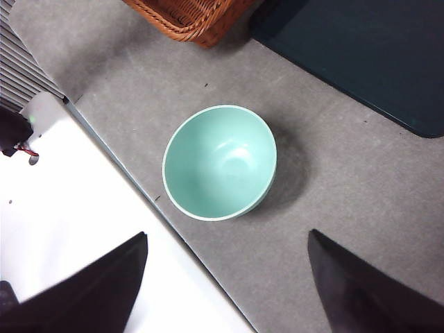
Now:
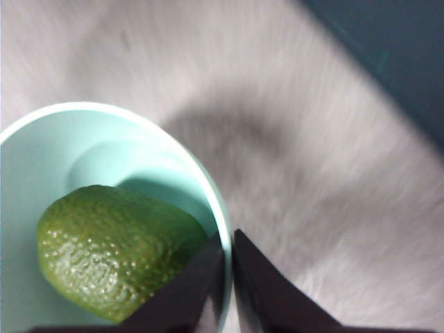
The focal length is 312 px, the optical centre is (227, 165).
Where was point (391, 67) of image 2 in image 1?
[329, 70]
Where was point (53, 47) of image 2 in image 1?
[172, 90]
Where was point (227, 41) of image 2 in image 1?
[255, 74]
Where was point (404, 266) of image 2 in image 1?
[353, 155]
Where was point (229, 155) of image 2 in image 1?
hidden
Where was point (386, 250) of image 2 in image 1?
[343, 149]
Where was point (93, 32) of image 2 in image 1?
[192, 81]
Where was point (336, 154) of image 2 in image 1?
[311, 111]
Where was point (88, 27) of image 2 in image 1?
[189, 79]
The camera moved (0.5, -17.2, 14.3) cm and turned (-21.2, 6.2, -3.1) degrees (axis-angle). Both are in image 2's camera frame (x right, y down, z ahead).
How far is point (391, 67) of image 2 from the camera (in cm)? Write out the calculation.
Same point in image 1: (329, 70)
Lens distortion: small
With the camera's turn undone = (329, 70) rotated by (21.2, -6.2, 3.1) degrees = (319, -67)
Parallax in y = -67 - 67 = -134 px
Pixels from centre = -67 - 165 = -232 px
Depth = (focal length * move down - pixels from centre * move ahead) / parallax = (312 * (-17.2) - (-232) * 14.3) / (-134) = (-5366.4 - (-3317.6)) / (-134) = -2048.8 / (-134) = 15.3 cm
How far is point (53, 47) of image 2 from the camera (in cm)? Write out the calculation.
Same point in image 1: (172, 90)
Lens distortion: small
With the camera's turn undone = (172, 90) rotated by (21.2, -6.2, 3.1) degrees = (131, -61)
Parallax in y = -61 - 47 = -108 px
Pixels from centre = -61 - 165 = -226 px
Depth = (focal length * move down - pixels from centre * move ahead) / parallax = (312 * (-17.2) - (-226) * 14.3) / (-108) = (-5366.4 - (-3231.8)) / (-108) = -2134.6 / (-108) = 19.8 cm
